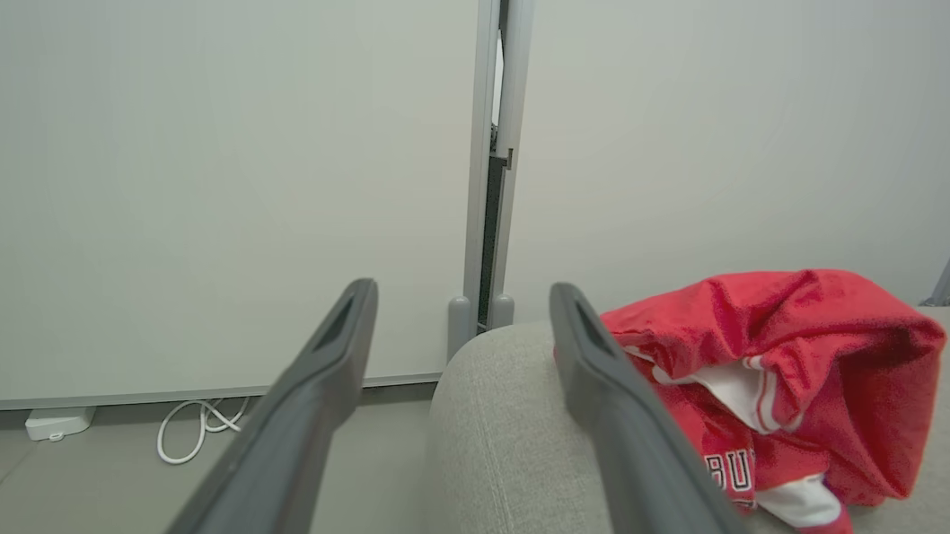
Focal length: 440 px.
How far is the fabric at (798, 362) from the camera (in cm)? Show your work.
Real size ≈ 15.1 cm
Endpoints: (736, 273), (894, 497)
Size in the image = √((894 − 736)² + (497 − 273)²) = 274 px
Distance = focal length × real size ÷ size in the image = 440 × 15.1 ÷ 274 = 24.2 cm
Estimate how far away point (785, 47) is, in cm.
70.4
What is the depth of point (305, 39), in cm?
58.5
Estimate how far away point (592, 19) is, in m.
0.64
